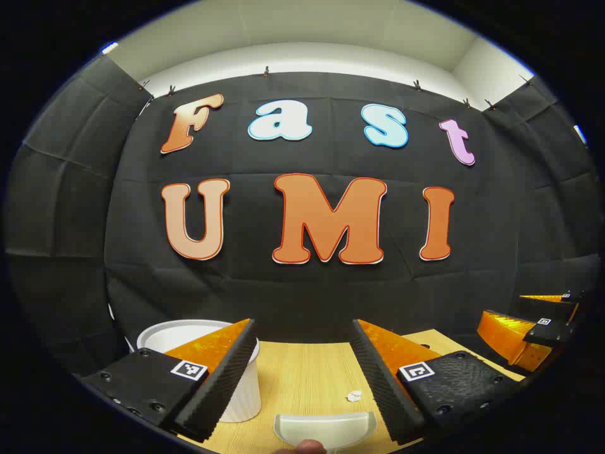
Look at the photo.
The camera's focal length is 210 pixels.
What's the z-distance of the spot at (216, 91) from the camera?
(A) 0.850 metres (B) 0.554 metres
B
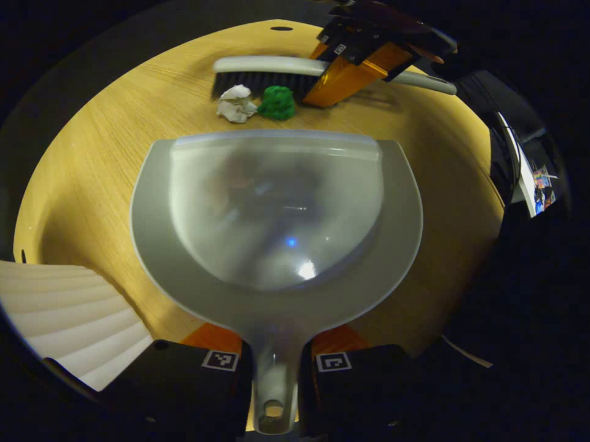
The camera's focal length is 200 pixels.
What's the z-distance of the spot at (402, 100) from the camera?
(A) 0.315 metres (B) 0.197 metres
A
